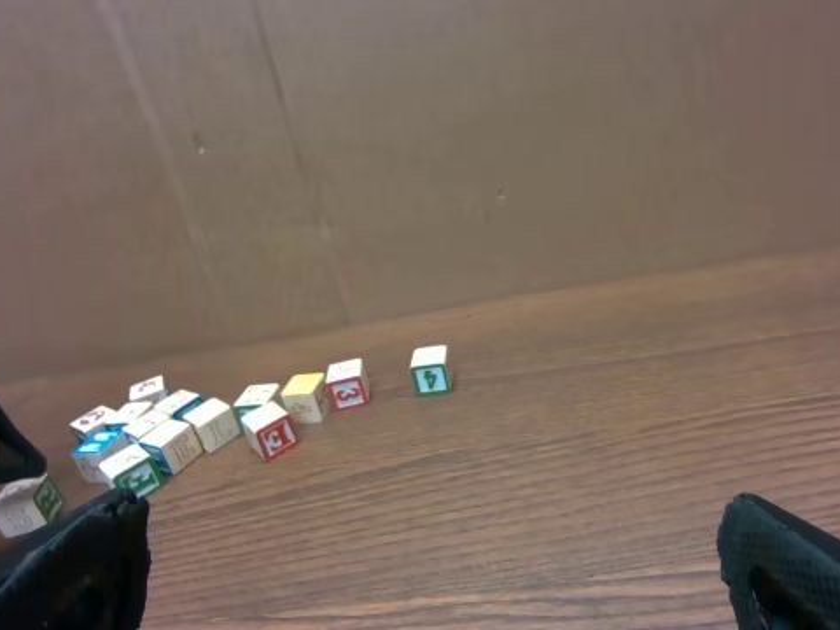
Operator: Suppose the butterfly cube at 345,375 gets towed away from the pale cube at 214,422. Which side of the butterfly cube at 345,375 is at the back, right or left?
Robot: left
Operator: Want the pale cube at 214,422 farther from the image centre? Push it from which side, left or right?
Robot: right
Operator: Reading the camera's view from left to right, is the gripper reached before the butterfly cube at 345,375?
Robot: no
